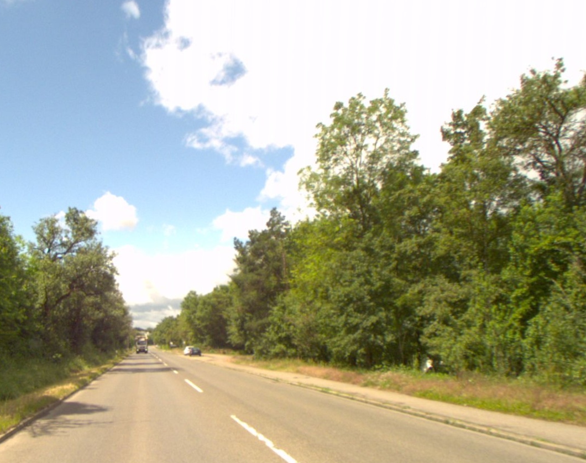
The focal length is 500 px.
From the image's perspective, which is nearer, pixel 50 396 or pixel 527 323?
pixel 50 396

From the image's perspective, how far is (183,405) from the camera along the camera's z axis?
42.1ft

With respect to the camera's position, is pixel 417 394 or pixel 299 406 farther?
pixel 417 394

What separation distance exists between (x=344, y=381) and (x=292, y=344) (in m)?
15.2

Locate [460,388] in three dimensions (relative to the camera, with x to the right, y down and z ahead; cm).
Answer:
(438, 429, 1496)

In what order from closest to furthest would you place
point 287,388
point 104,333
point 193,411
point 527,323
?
point 193,411 < point 527,323 < point 287,388 < point 104,333

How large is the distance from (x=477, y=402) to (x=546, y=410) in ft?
7.29

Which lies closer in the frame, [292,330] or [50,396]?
[50,396]

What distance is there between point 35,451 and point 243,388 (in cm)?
1211

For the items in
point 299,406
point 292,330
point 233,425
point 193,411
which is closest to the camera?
point 233,425

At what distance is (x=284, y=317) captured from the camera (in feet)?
119

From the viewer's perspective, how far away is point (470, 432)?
33.6 ft

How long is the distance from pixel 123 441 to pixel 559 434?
7.86 meters

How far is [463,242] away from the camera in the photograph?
23881mm

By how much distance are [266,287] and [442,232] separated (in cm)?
1837

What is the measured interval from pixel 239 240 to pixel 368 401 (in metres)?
28.3

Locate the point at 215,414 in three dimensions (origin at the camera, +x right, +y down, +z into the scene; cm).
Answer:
(-170, 409, 1108)

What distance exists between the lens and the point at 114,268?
100 feet

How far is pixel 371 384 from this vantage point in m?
19.0

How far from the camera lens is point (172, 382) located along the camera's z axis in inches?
797

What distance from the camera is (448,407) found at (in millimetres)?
13979

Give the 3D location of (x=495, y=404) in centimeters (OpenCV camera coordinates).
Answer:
(460, 415, 1318)

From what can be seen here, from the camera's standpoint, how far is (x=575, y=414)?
36.5 feet
